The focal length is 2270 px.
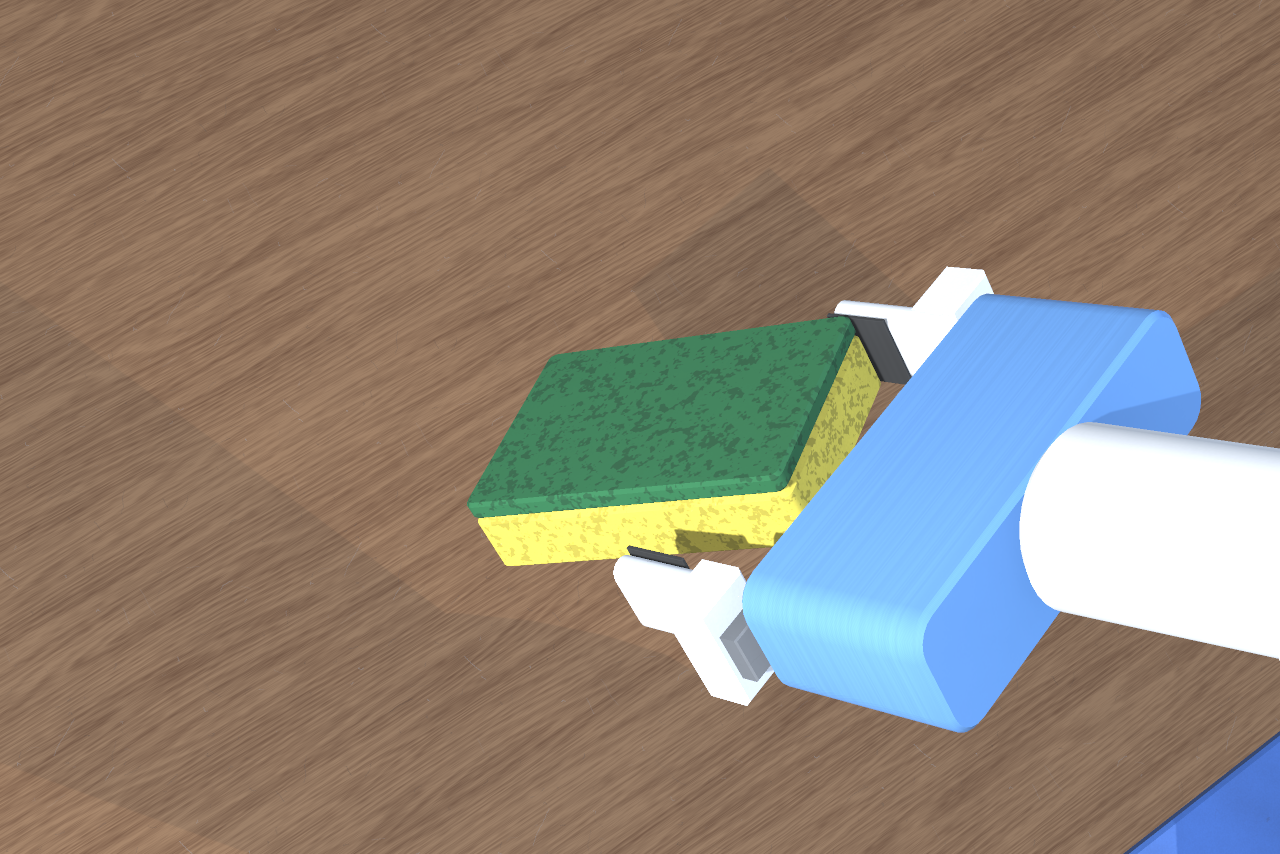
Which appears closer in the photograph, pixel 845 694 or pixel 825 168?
pixel 845 694

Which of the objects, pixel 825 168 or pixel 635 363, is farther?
pixel 825 168

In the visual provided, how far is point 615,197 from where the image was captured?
74.69 inches

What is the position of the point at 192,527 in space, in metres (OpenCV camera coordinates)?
(-0.340, 0.076, 1.726)

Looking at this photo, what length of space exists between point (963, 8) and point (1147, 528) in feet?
5.185

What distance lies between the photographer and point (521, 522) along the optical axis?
2.122 ft

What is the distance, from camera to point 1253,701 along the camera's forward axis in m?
1.819

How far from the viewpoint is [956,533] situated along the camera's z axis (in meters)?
0.537

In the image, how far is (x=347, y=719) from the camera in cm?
169.0

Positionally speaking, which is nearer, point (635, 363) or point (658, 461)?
point (658, 461)

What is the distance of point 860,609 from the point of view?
53.2cm

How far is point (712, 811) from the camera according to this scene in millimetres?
1710

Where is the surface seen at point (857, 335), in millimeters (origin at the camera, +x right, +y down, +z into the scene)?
(62, -26, 645)

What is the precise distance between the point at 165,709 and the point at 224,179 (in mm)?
444

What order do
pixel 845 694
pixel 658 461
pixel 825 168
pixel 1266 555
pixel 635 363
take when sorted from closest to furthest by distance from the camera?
pixel 1266 555 → pixel 845 694 → pixel 658 461 → pixel 635 363 → pixel 825 168

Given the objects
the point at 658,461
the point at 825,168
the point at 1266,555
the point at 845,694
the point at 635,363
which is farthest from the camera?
the point at 825,168

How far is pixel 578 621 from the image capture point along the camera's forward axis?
1749 millimetres

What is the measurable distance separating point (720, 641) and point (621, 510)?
74 mm

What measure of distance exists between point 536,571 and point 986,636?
123.5 centimetres

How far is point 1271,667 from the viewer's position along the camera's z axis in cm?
183.3

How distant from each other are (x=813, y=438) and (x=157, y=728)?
1.143 m

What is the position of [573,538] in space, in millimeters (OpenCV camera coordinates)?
(-19, 32, 643)

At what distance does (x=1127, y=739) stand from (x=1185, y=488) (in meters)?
1.327
